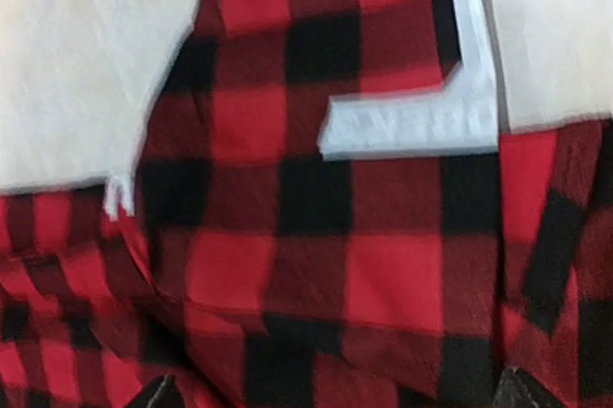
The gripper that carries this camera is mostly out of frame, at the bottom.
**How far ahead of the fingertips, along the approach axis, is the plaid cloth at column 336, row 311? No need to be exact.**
~78 mm

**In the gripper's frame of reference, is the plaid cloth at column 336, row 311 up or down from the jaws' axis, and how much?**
down 47 mm

